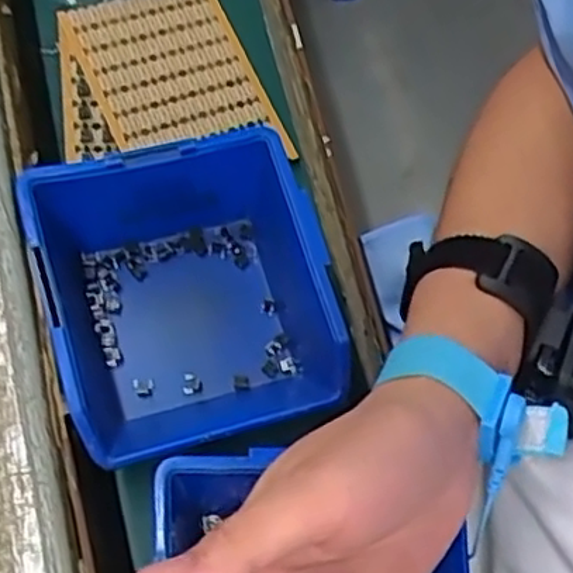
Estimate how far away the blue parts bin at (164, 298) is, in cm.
38.9
